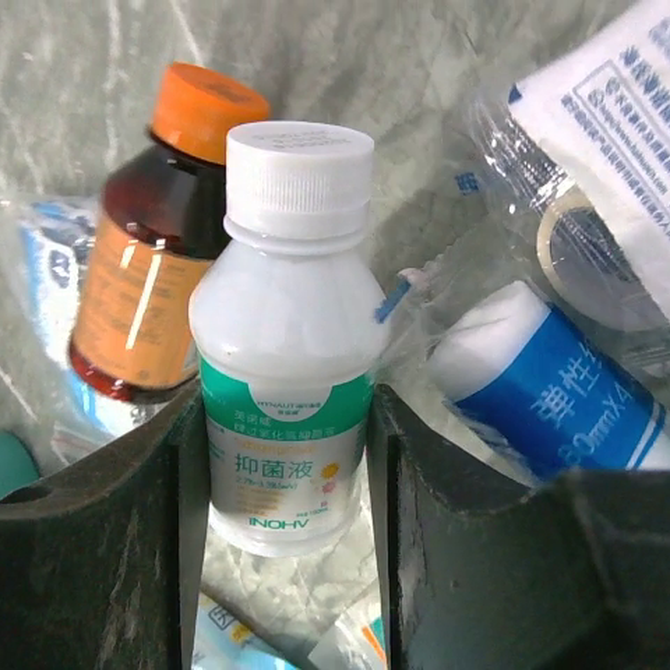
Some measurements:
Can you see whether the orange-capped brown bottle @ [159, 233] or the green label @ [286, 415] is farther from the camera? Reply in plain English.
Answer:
The orange-capped brown bottle is further.
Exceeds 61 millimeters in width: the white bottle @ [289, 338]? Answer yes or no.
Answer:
No.
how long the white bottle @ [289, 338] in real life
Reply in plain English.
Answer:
Around 101 millimeters long.
